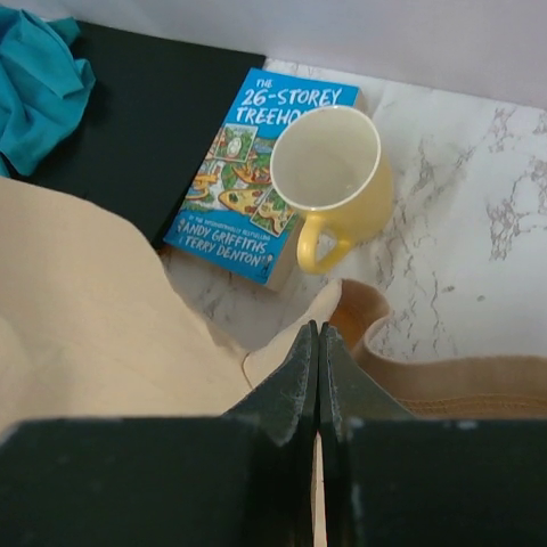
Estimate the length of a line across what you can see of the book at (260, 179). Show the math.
Physical size ≈ 19.6 cm
Endpoints: (223, 267), (304, 79)
Size in the image = √((304 - 223)² + (267 - 79)²) = 205 px
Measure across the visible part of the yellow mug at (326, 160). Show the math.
Physical size ≈ 11.0 cm
Endpoints: (310, 112), (354, 245)
Size in the image = √((354 - 310)² + (245 - 112)²) = 140 px
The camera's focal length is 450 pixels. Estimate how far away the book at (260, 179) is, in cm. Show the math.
Distance from the camera = focal length · physical size / size in the image = 450 · 19.6 / 205 = 43.0 cm
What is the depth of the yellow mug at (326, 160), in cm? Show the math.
Distance from the camera = focal length · physical size / size in the image = 450 · 11.0 / 140 = 35.4 cm
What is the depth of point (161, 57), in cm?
51.2
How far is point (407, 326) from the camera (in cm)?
36.3
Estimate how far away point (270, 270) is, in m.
0.377
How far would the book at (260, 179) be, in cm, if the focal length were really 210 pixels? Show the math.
Distance from the camera = focal length · physical size / size in the image = 210 · 19.6 / 205 = 20.1 cm
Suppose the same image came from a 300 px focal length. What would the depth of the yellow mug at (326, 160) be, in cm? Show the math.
Distance from the camera = focal length · physical size / size in the image = 300 · 11.0 / 140 = 23.6 cm
